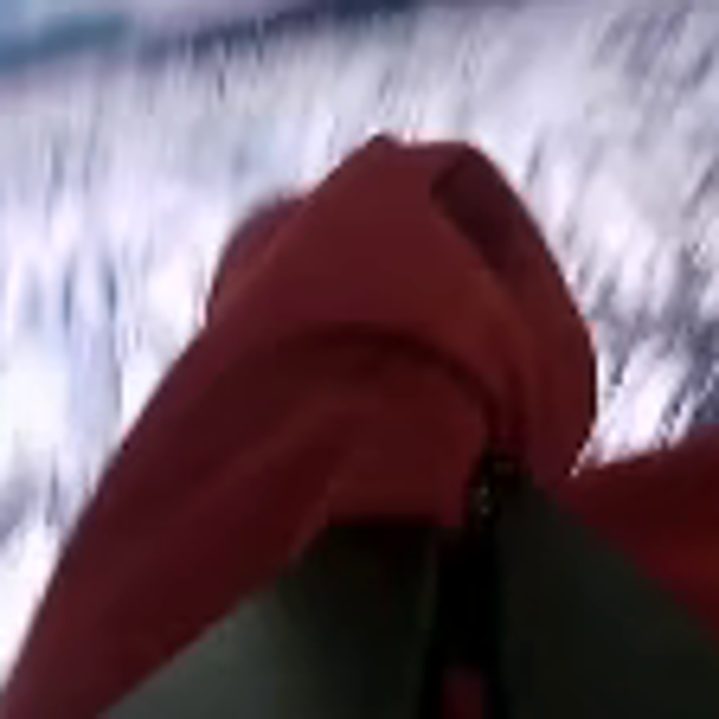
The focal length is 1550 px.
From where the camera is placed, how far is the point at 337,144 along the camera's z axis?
707 millimetres

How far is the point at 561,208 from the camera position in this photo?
0.712m

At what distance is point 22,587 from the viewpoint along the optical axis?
56.2cm

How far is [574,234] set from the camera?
707mm

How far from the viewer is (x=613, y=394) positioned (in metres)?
0.661

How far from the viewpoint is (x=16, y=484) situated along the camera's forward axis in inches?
22.94
